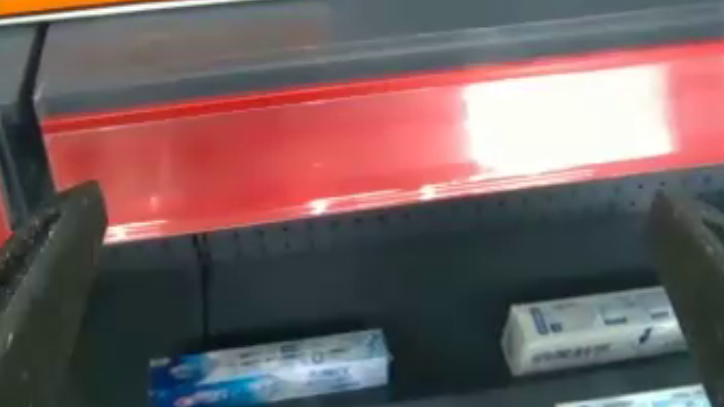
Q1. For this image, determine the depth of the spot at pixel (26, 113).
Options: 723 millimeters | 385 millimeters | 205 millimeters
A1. 205 millimeters

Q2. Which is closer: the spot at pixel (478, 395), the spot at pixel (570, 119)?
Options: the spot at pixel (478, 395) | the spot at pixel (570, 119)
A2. the spot at pixel (570, 119)

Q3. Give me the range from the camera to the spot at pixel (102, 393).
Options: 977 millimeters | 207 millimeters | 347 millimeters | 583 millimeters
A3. 583 millimeters

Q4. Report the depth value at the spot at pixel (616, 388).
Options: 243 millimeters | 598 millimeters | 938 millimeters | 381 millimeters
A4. 598 millimeters

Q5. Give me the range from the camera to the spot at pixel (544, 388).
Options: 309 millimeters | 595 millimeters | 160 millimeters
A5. 595 millimeters

